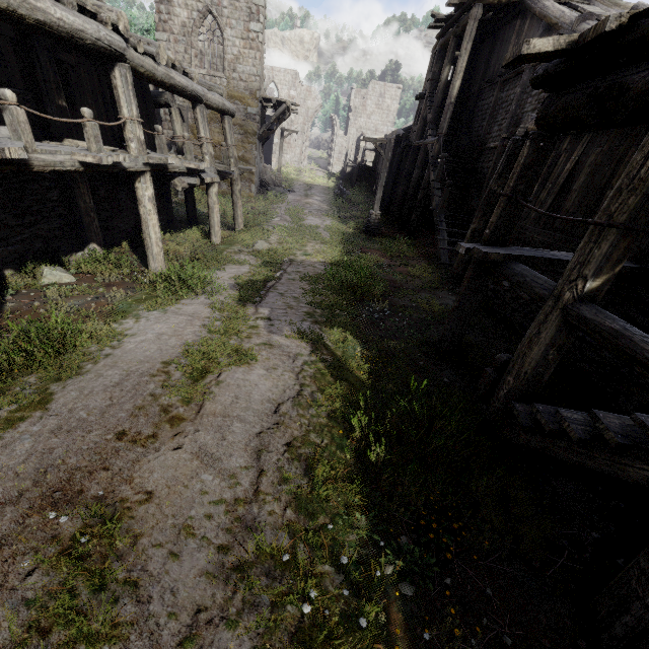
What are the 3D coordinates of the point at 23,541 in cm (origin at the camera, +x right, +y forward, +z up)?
(-238, 257, -171)

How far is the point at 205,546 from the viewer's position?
273 cm

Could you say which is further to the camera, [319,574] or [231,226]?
[231,226]

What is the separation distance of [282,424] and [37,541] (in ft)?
7.69

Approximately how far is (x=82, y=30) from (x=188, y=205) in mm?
9171

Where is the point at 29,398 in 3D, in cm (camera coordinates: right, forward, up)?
(-344, 379, -86)

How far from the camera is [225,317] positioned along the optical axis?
646cm

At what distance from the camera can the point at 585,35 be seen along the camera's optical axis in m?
3.54

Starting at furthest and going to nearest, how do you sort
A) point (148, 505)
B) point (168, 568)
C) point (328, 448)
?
point (328, 448)
point (148, 505)
point (168, 568)

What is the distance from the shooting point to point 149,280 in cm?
812

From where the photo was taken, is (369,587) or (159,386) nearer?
(369,587)

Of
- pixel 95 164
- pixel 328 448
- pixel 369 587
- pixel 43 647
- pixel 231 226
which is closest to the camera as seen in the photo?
pixel 43 647

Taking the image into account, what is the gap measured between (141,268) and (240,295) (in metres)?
3.70

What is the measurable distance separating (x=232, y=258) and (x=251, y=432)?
24.2ft

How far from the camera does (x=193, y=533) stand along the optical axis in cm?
280

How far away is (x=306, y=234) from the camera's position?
50.7 ft

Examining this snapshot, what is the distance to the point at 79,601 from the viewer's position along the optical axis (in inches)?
89.2

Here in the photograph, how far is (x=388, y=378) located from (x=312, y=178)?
36153 millimetres

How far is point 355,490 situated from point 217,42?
31.2 metres

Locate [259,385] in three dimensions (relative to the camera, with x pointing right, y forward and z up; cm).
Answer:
(-95, 470, -89)

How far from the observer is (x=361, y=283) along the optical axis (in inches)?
361

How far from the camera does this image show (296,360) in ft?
17.9

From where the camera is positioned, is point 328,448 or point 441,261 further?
point 441,261
